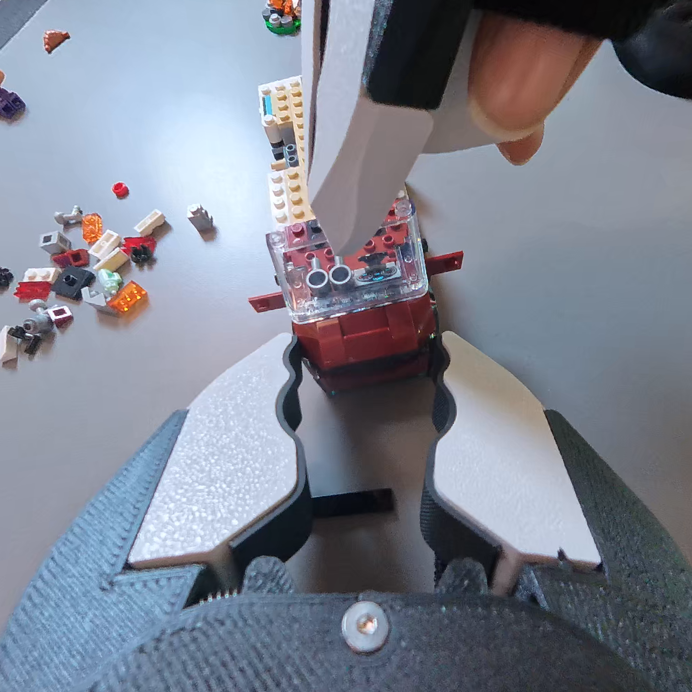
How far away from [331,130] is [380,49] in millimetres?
26

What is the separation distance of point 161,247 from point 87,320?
5.1 centimetres

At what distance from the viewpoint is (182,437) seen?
8.5 centimetres

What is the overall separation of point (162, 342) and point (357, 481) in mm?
113

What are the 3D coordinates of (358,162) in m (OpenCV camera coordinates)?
(0.003, -0.038, 0.081)

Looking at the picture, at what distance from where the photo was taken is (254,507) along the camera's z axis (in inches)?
2.72

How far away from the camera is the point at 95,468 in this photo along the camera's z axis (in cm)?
16.6

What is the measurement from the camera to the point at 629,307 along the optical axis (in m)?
0.15

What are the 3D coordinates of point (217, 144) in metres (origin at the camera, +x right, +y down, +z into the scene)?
(-0.075, -0.118, 0.238)

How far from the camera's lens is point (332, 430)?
156 mm

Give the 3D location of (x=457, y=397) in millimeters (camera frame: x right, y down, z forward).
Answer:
(28, 13, 94)

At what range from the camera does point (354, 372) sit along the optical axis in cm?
13.7

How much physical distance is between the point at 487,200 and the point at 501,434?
0.474ft

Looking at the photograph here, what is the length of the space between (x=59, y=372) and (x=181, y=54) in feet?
0.76

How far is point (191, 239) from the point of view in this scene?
0.692ft

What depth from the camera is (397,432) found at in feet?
0.49

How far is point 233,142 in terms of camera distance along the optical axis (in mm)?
236
